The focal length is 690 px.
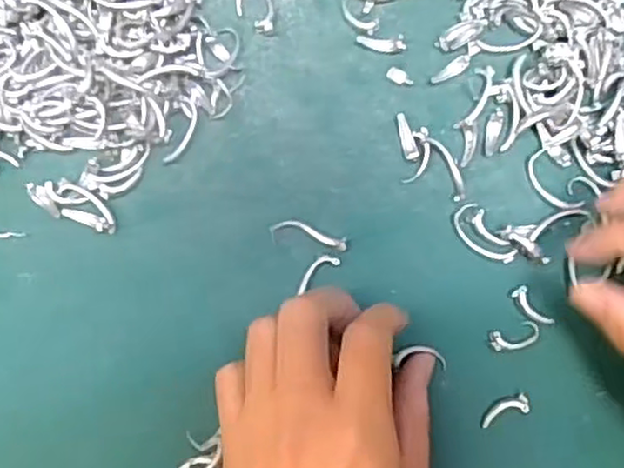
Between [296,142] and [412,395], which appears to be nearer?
[412,395]

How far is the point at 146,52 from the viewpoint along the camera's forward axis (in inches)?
11.05

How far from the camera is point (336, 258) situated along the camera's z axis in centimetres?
28.5

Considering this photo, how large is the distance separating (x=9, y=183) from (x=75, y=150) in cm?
3.0

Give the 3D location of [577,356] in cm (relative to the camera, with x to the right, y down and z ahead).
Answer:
(10.8, 5.0, 28.3)

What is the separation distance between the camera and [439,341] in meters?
0.284

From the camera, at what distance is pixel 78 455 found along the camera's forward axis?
10.70 inches

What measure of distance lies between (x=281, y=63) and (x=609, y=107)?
140 mm

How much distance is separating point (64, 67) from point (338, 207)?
12.7 cm

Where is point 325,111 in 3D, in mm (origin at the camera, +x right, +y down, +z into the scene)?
(6, -53, 299)

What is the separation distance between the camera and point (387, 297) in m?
0.286

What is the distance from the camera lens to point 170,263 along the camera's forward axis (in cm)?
28.7

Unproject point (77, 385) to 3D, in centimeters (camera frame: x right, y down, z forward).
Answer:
(-9.4, 6.0, 27.6)

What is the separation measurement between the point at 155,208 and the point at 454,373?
0.462 feet

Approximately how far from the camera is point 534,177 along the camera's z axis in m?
0.294

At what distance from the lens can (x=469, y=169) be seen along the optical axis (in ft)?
0.967

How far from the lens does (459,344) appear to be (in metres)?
0.284

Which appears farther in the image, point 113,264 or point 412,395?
point 113,264

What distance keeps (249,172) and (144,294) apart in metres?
0.067

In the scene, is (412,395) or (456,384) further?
(456,384)

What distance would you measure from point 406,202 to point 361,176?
0.072 feet
